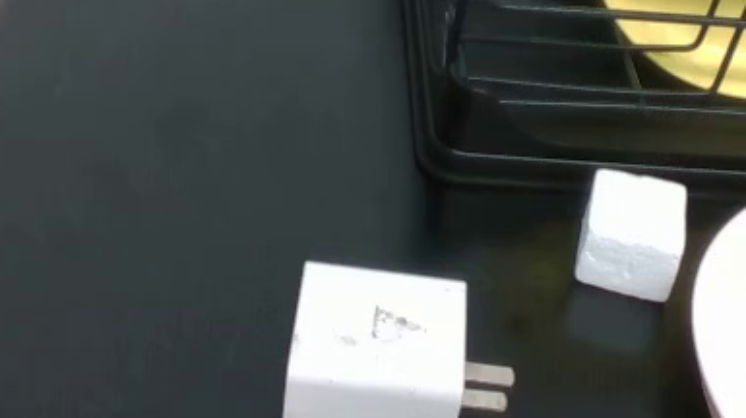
(1) What's the grasp width for the white cube in millimeters? No need to be exact.
Solution: 35
(2) Which is farther out, the white cube or the rack?
Solution: rack
(3) Can you measure the rack at (533, 93) to the white charger at (378, 364) in millimeters? No need to be exact.
Solution: 175
